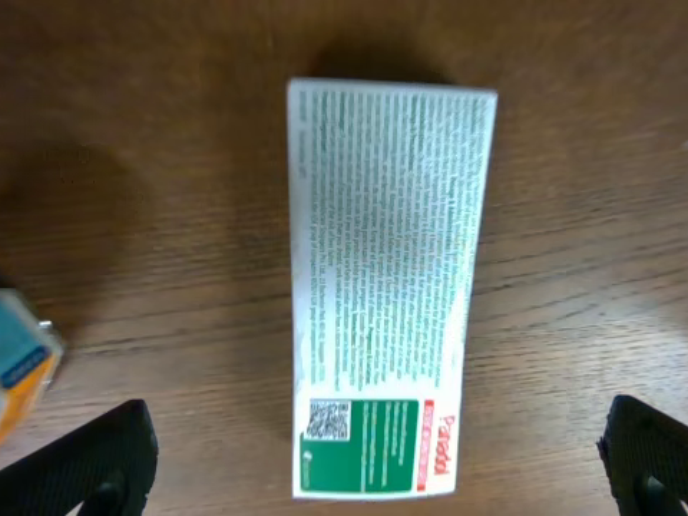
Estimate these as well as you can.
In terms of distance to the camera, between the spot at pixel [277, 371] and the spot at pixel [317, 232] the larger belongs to the spot at pixel [277, 371].
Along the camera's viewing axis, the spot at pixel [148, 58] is 13 cm out.
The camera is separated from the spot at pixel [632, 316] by 16 cm.
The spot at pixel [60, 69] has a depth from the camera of 13 cm.
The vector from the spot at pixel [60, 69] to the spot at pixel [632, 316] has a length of 20 cm.
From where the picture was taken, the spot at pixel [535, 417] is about 17 cm away.
